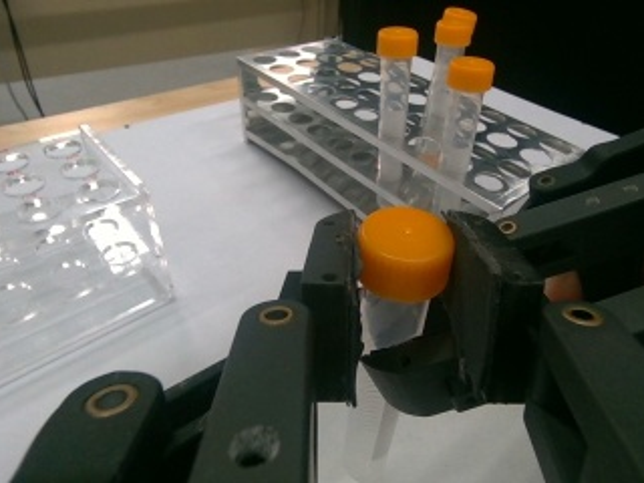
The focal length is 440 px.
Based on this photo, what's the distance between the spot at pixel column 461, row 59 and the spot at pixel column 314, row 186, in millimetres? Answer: 165 millimetres
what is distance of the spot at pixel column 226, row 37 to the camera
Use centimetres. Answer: 157.3 centimetres
